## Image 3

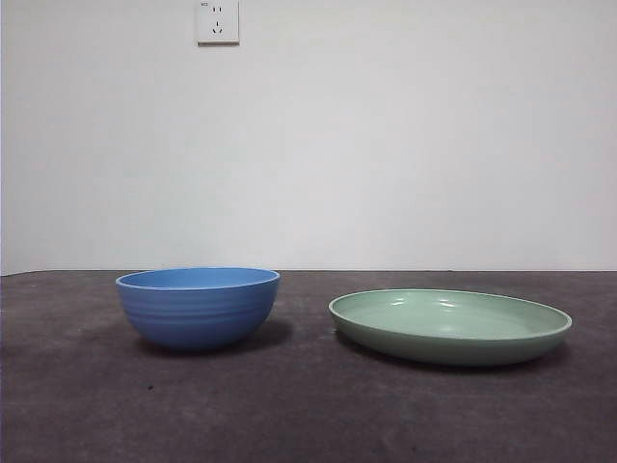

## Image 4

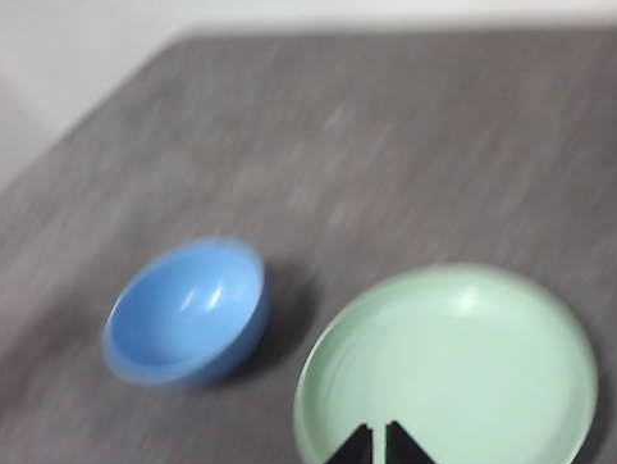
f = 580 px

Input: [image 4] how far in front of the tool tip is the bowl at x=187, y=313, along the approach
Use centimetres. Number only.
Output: 37.2
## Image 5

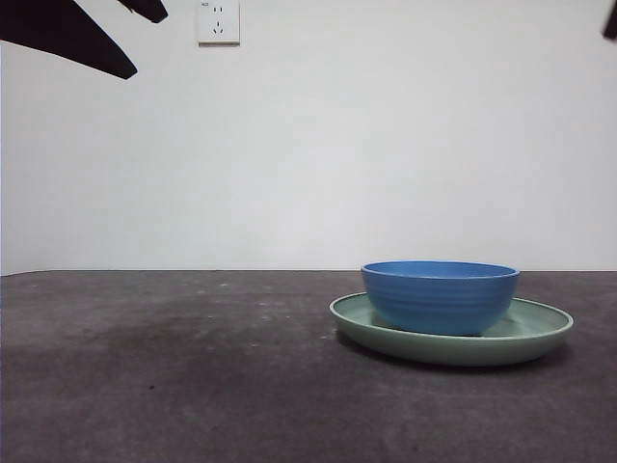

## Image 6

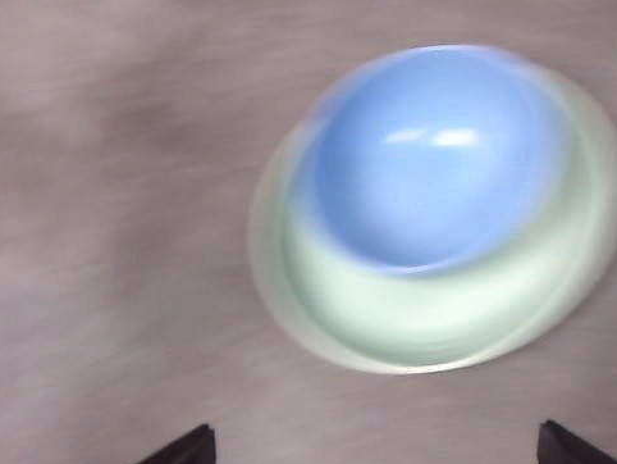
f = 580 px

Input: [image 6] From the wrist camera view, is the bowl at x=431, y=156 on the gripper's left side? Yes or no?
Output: No
